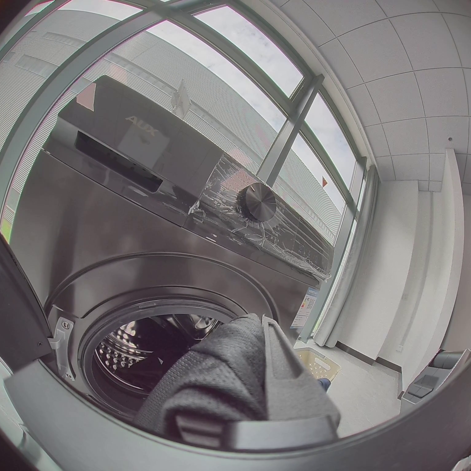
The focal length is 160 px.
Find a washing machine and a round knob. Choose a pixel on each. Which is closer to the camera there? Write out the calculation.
Washing machine: pixel (146, 239), depth ≈ 16.3 cm
Round knob: pixel (256, 198), depth ≈ 22.3 cm
Depths: 16.3 < 22.3
Answer: washing machine
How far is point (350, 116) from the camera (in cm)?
164.0
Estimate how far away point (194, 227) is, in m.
0.191
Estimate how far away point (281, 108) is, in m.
1.166
